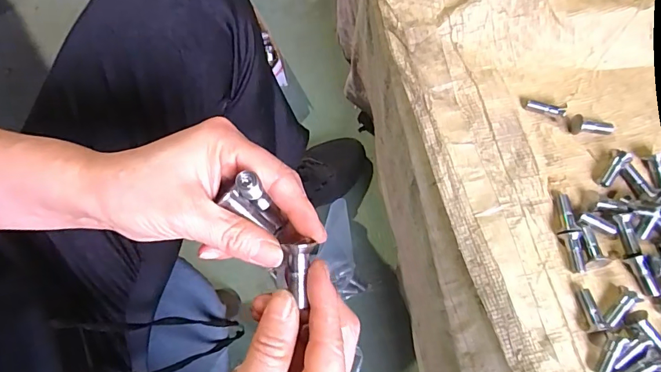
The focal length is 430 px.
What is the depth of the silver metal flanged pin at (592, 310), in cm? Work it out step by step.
Endpoints: (584, 288), (598, 332)
Physical span: about 3.8 cm
Span in the image = sqrt((598 - 584)^2 + (332 - 288)^2) = 46 px
Depth = focal length * physical span / span in the image = 430 * 3.8 / 46 = 35.5 cm
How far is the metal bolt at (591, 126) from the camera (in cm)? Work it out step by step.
Endpoints: (567, 124), (613, 125)
Physical span: about 4.4 cm
Span in the image = sqrt((613 - 567)^2 + (125 - 124)^2) = 46 px
Depth = focal length * physical span / span in the image = 430 * 4.4 / 46 = 41.1 cm
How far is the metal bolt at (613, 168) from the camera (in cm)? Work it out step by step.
Endpoints: (625, 151), (605, 187)
Physical span: about 3.8 cm
Span in the image = sqrt((625 - 605)^2 + (187 - 151)^2) = 41 px
Depth = focal length * physical span / span in the image = 430 * 3.8 / 41 = 39.9 cm
